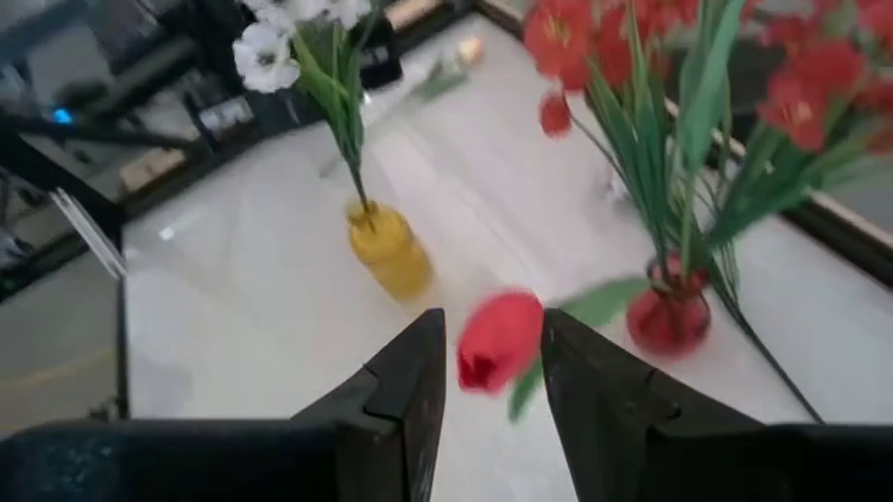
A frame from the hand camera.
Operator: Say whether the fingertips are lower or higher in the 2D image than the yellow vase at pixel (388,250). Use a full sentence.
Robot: The fingertips are lower in the 2D image.
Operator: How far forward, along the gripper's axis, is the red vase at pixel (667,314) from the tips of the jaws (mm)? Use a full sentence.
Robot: Along where the gripper points, the separation between its tips and the red vase at pixel (667,314) is 233 millimetres.
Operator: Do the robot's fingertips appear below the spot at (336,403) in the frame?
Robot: No.
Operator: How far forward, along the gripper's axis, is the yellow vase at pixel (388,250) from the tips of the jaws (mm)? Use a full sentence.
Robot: Along where the gripper points, the separation between its tips and the yellow vase at pixel (388,250) is 327 millimetres.
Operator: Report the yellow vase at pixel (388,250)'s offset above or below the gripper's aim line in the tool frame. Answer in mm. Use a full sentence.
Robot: For the arm to point straight at the yellow vase at pixel (388,250), its up/down shift in the gripper's frame is 101 millimetres down.
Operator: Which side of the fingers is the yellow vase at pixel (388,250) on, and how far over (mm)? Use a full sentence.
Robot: Laterally, the yellow vase at pixel (388,250) lies away from the gripper tips by 75 millimetres to the left.
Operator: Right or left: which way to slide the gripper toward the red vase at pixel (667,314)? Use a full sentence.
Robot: With the gripper as reference, the red vase at pixel (667,314) sits to the right.
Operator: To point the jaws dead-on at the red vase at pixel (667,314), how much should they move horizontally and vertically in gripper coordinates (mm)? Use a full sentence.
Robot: The in-plane displacement from the gripper axis to the red vase at pixel (667,314) amounts to 167 millimetres to the right and 122 millimetres down.
